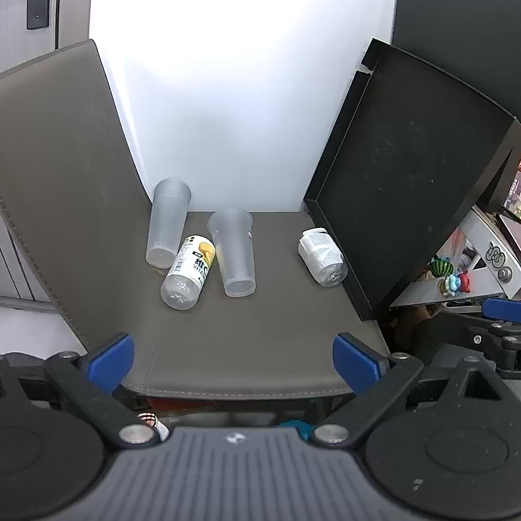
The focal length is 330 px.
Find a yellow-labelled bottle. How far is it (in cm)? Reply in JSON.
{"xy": [189, 272], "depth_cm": 53.0}
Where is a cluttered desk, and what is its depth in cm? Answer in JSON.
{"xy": [506, 263], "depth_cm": 31.1}
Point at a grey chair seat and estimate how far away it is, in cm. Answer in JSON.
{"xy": [238, 352], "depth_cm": 49.1}
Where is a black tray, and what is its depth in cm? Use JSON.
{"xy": [412, 173], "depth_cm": 47.6}
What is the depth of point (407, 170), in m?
0.487
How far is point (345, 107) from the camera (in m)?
0.604
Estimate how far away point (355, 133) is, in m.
0.618
